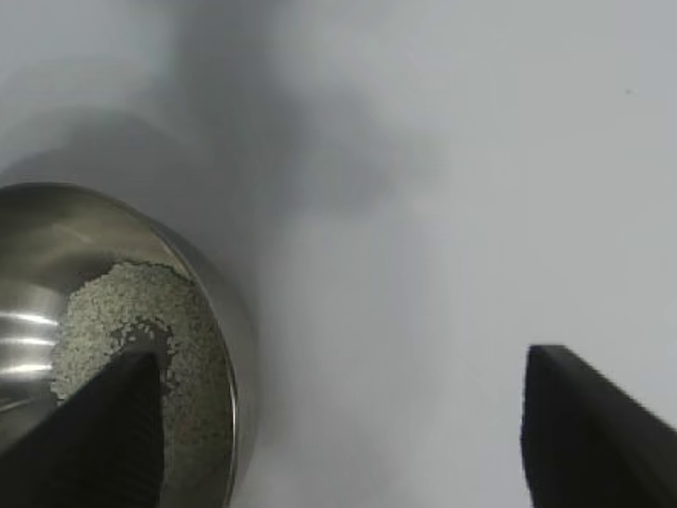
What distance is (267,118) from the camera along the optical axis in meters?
0.45

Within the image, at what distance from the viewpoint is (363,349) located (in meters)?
0.43

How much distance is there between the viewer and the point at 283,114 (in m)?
0.45

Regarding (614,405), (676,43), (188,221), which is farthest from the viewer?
(188,221)

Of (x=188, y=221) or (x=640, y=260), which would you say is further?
(x=188, y=221)

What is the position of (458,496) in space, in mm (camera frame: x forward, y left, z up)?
(411, -61, -123)

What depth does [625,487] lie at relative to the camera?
8.8cm

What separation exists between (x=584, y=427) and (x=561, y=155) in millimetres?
324

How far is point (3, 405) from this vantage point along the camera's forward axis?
1.501ft

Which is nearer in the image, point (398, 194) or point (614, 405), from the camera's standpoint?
point (614, 405)

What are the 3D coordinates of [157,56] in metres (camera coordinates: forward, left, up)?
(0.472, 0.110, 0.121)

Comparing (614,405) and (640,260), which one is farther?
(640,260)

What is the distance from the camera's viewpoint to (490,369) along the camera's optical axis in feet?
1.34

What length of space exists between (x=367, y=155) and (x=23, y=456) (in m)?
0.35

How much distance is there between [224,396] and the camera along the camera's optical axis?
1.463 ft

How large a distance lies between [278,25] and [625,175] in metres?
0.21

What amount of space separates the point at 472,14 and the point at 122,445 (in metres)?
0.36

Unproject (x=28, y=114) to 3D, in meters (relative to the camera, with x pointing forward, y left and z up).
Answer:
(0.497, 0.197, 0.089)

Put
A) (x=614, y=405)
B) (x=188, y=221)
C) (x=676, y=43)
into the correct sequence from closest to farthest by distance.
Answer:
1. (x=614, y=405)
2. (x=676, y=43)
3. (x=188, y=221)

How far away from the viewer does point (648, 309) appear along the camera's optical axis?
389 mm

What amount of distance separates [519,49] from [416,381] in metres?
0.18

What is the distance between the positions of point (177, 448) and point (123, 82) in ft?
0.72

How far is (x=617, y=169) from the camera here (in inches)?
15.54
